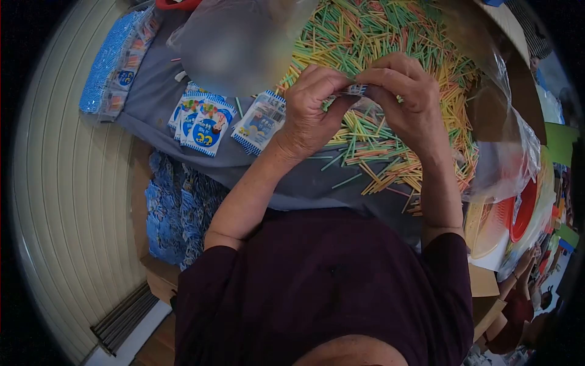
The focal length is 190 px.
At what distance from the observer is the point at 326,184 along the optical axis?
343mm

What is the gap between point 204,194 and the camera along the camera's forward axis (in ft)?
1.752

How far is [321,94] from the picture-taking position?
0.183m

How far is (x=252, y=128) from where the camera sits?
319 mm

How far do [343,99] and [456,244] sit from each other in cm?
26.5

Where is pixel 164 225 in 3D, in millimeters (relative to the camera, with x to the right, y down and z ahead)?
(-567, 168, 629)

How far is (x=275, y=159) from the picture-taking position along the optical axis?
0.790 ft

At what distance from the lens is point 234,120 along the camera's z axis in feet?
1.114

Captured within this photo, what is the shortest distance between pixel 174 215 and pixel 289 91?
2.280ft

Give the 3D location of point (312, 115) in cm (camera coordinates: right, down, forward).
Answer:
(1.4, -7.6, 19.5)

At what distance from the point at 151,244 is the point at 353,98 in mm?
951

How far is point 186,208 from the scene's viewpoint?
538mm

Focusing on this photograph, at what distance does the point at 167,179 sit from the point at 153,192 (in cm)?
10.2

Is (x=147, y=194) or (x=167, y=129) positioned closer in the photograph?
(x=167, y=129)

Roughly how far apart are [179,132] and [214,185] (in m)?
0.245

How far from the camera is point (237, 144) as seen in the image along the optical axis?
0.339 metres

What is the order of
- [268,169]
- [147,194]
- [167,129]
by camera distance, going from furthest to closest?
[147,194] → [167,129] → [268,169]

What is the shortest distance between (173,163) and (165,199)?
6.28 inches

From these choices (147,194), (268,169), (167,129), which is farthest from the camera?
(147,194)

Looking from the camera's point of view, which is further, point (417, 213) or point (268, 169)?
point (417, 213)

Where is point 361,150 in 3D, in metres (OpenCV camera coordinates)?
(0.115, -0.064, 0.331)

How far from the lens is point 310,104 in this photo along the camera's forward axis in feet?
0.608
